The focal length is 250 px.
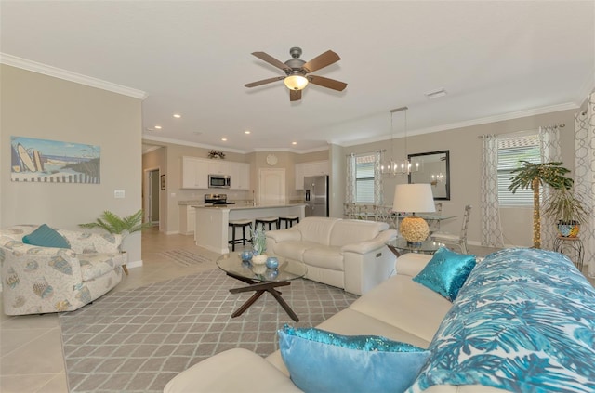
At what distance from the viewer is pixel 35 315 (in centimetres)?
243

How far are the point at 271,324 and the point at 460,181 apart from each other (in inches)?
211

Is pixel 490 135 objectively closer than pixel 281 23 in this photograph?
No

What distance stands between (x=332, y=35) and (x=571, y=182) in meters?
3.85

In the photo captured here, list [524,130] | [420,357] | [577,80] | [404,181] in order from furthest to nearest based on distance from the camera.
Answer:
[404,181] → [524,130] → [577,80] → [420,357]

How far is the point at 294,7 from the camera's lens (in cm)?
212

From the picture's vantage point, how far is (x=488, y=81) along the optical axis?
11.5 ft

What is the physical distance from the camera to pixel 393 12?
2172 mm

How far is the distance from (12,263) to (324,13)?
12.2 ft

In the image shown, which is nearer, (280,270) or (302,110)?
(280,270)

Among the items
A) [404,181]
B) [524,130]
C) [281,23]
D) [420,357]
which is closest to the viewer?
[420,357]

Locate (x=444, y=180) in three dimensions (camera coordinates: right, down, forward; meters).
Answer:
(3.48, -0.37, 5.83)

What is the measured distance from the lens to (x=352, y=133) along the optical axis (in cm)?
648

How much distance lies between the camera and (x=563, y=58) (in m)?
2.90

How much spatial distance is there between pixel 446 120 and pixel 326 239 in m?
3.92

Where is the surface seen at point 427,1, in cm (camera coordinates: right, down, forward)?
(108, -162, 205)

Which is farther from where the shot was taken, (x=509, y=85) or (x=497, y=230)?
(x=497, y=230)

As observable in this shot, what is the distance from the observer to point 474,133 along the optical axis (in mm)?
5367

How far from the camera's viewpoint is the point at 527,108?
4.62 metres

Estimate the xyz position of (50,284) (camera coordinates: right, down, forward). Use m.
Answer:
(-2.37, 0.85, 2.37)

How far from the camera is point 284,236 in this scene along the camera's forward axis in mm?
3957

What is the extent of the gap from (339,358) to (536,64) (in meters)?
4.24

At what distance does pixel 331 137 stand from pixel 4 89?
6.05 meters
